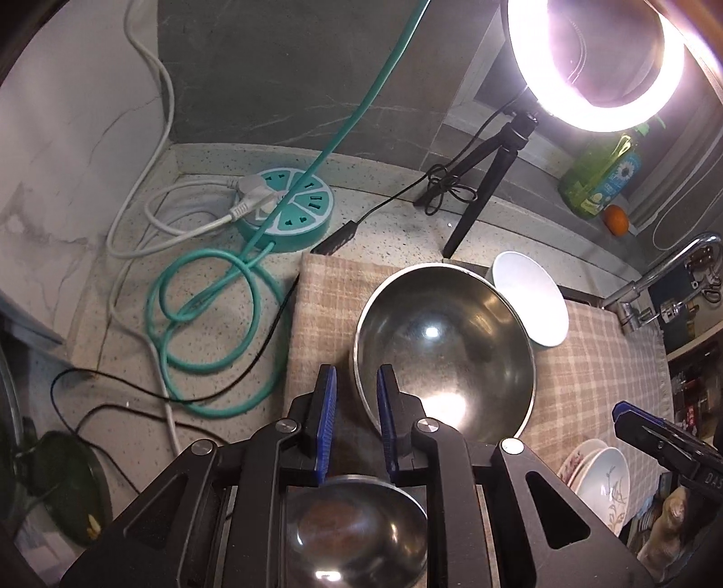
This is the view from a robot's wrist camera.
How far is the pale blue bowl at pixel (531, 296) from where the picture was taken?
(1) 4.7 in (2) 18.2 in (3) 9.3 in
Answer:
3
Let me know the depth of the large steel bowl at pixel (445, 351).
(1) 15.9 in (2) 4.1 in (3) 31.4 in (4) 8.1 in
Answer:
4
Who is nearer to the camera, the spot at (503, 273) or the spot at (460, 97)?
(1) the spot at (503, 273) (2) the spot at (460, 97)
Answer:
1
